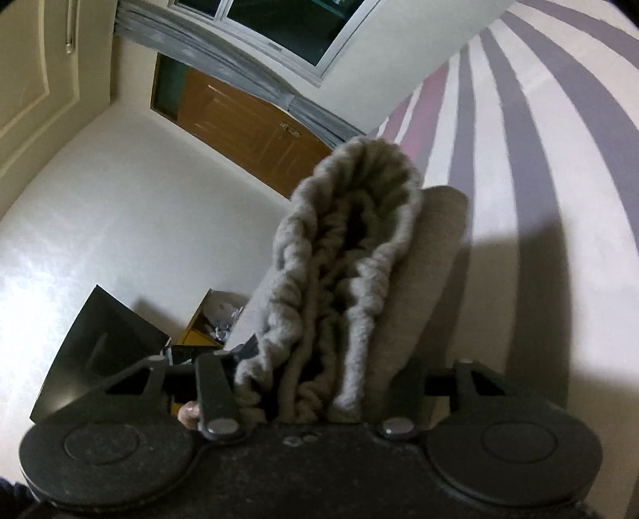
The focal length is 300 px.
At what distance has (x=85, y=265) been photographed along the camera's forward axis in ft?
5.842

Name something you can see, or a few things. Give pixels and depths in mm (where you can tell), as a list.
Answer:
- sheet (538,288): 164 mm
- window (303,24)
- pants (352,255)
- wooden door (248,132): 2299 mm

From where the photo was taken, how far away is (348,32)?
4.467ft

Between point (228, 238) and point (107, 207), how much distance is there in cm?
114.5

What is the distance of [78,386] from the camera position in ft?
4.179

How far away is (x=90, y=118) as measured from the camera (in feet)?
6.693

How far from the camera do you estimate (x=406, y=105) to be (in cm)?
80.9

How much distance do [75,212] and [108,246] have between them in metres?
0.474

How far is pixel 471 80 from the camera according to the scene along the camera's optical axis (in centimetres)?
45.4

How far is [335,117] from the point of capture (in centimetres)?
184.2

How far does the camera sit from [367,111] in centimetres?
177.2

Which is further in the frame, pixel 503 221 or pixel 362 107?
pixel 362 107

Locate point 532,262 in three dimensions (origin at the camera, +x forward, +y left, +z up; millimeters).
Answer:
(178, -165, 9)

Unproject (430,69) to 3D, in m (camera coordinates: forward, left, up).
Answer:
(1.339, -0.687, 1.216)

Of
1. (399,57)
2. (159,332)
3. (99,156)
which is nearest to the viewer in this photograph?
(399,57)

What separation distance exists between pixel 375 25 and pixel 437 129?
56.36 inches

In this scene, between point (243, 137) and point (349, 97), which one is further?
point (243, 137)

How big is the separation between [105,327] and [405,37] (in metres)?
2.556
